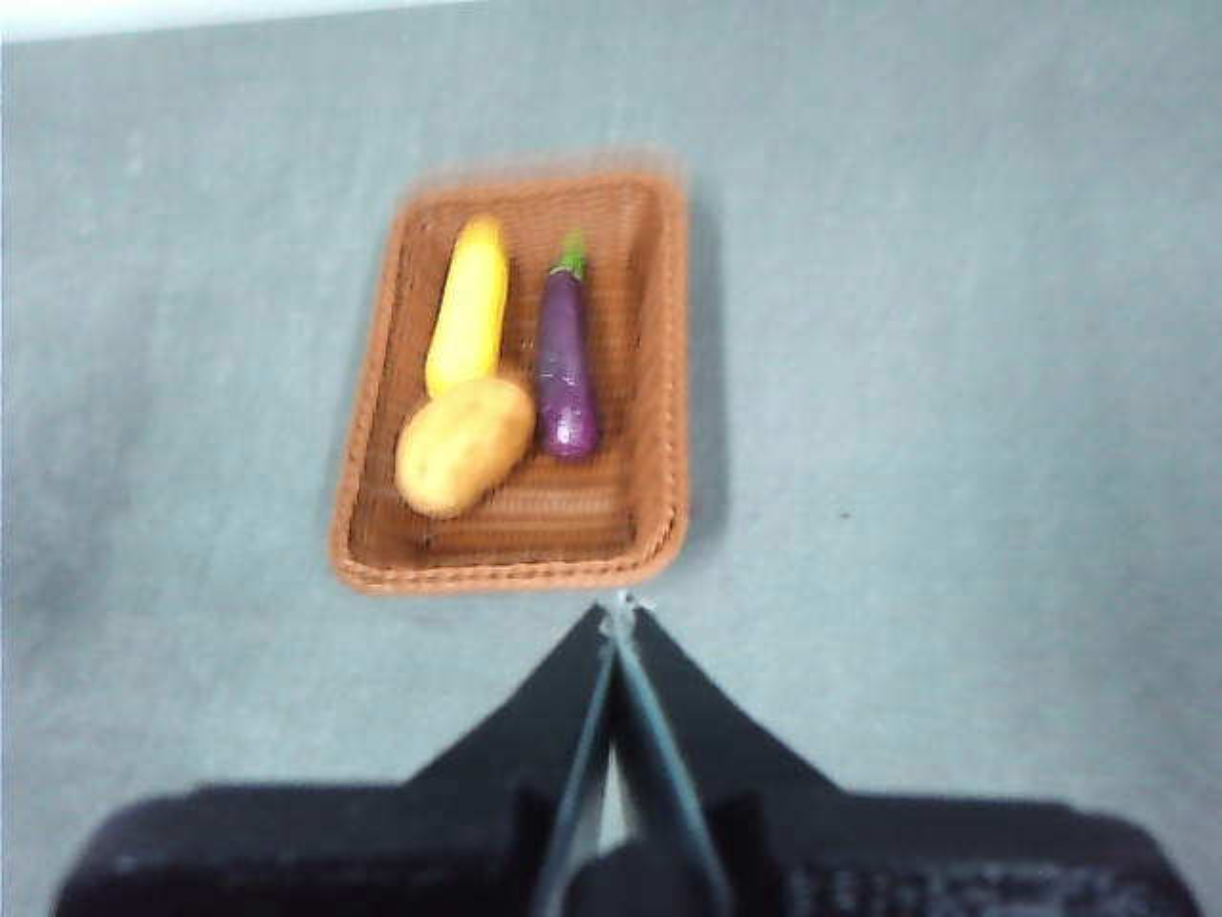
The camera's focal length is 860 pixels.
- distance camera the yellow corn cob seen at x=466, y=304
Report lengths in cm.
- 53.8 centimetres
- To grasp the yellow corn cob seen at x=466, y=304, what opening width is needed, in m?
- 0.040 metres
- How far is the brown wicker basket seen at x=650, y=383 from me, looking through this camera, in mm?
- 504 millimetres
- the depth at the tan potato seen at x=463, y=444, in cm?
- 47.1 centimetres
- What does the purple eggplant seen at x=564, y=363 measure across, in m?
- 0.030 metres
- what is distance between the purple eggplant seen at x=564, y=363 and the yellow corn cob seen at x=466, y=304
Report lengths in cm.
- 8.1 centimetres
